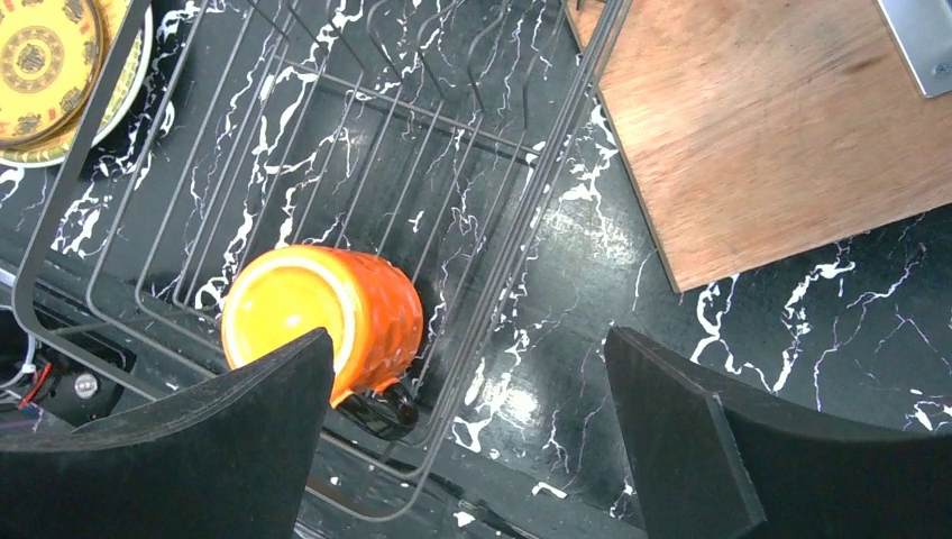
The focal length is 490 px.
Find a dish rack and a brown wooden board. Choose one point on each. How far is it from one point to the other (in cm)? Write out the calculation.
Dish rack: pixel (441, 151), depth ≈ 34.8 cm
Brown wooden board: pixel (785, 139), depth ≈ 29.8 cm
Offset in the image plane ≈ 21.6 cm
Depth offset = 34.8 − 29.8 = 5.0 cm
Total distance = √(offset in the image plane² + depth offset²) = √(21.6² + 5.0²) = 22.2 cm
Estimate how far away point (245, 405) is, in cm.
9.2
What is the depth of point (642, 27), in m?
0.318
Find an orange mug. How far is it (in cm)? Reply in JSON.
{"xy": [309, 286], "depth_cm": 23.8}
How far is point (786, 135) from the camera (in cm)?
29.8
